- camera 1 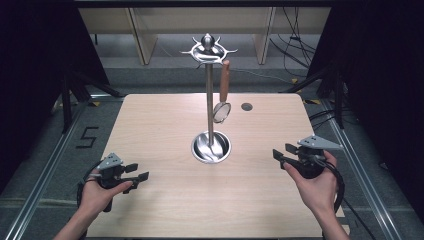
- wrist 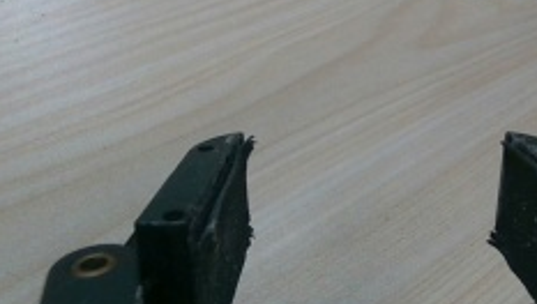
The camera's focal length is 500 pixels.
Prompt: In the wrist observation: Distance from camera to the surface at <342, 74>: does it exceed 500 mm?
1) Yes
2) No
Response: 2

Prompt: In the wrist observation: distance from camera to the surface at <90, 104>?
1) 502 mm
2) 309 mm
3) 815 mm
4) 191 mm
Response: 4

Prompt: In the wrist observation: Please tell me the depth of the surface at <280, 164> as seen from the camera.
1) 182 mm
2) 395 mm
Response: 1

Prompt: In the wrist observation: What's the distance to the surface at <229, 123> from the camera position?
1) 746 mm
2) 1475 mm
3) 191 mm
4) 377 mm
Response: 3

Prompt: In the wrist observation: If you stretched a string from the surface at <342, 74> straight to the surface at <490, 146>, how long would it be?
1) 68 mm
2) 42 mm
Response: 1

